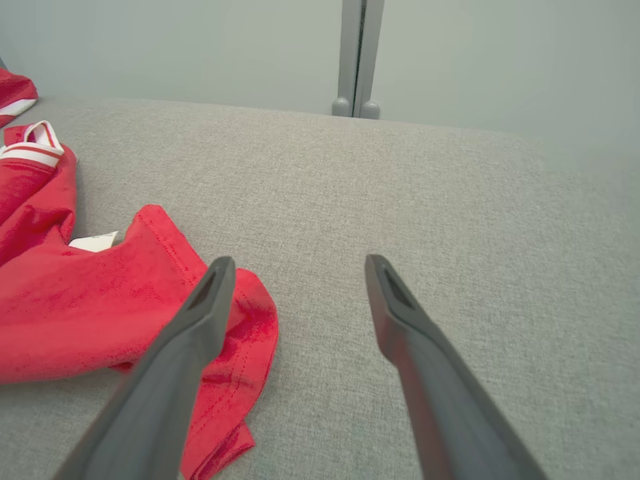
[request] Range to pixel (x=73, y=135)?
[reply] 36.7 centimeters.
[request] Looking at this photo, what's the depth of pixel (x=527, y=55)?
[reply] 61.7 centimeters.
[request] Quick one: depth of pixel (x=422, y=427)?
[reply] 6.8 centimeters.
[request] Checking: how far is pixel (x=448, y=253) from my camera right now?
[reply] 26.2 centimeters.
[request] what is distance of pixel (x=83, y=99) to the camera
[reply] 46.1 centimeters.
[request] the camera and pixel (x=28, y=463) less than 13 centimeters apart? Answer yes or no.
[reply] No.
[request] camera to pixel (x=242, y=160) distance pls
[reply] 33.3 centimeters.
